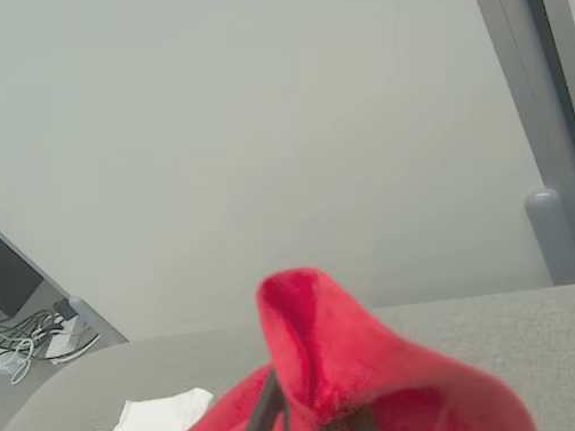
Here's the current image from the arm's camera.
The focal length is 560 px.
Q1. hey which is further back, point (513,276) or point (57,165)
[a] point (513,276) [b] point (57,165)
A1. b

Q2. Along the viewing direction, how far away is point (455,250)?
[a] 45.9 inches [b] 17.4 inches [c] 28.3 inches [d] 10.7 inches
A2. c

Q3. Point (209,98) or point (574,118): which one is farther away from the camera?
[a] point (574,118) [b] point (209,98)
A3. b

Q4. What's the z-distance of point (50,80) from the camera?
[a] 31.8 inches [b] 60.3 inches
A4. a

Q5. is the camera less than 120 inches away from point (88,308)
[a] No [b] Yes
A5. b

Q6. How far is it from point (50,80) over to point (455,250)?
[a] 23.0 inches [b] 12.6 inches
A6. a

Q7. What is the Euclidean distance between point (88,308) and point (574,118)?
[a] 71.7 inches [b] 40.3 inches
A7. b

